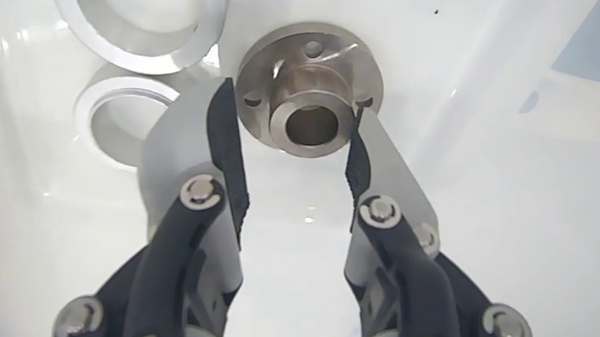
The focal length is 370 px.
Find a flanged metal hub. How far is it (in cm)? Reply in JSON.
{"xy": [303, 93], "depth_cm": 12.2}
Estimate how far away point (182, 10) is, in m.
0.124
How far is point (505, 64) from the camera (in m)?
0.142
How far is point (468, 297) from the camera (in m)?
0.077
